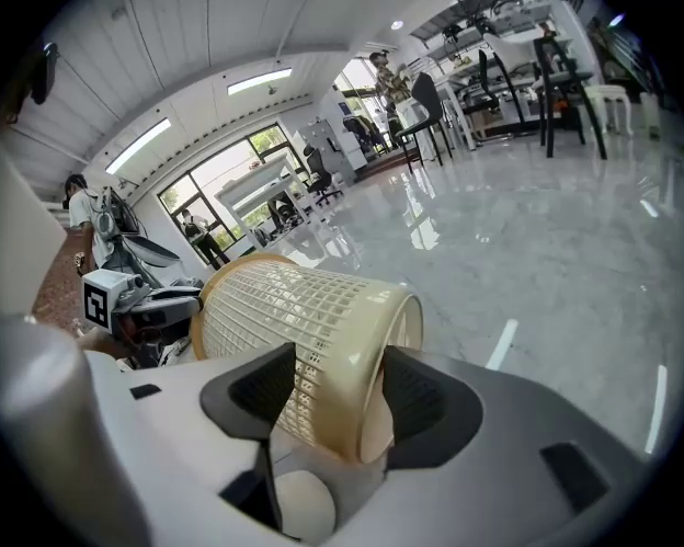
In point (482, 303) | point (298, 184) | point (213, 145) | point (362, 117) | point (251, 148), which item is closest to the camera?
point (482, 303)

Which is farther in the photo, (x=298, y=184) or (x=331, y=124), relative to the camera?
(x=331, y=124)

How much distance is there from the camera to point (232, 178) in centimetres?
329.1

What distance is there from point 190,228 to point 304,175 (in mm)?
3128

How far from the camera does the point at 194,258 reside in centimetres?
311.4

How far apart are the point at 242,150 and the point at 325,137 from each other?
7.017ft

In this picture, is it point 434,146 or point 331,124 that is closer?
point 434,146

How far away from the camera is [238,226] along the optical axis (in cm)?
363.4

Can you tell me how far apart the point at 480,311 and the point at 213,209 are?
4.781 metres

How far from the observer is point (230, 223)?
352.2 cm

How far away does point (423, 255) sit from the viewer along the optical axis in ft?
1.490

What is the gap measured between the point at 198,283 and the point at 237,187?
3.037 meters

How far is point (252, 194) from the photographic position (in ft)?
11.777

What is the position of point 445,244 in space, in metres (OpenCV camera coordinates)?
(0.305, -0.082, 0.437)

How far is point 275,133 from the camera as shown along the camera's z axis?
11.281ft

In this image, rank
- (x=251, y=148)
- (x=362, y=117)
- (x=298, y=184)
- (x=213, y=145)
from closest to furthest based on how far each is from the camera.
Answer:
(x=298, y=184) < (x=213, y=145) < (x=251, y=148) < (x=362, y=117)

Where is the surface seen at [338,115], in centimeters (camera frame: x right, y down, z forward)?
(-10.7, -472.0, 377.8)

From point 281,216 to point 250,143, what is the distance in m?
2.576

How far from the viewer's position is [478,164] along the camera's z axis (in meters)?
0.813

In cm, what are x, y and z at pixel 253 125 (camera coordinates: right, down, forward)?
(-221.0, -368.5, 295.7)

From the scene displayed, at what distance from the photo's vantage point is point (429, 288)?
35.3cm

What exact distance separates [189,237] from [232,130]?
2662 millimetres

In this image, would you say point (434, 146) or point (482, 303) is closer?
point (482, 303)
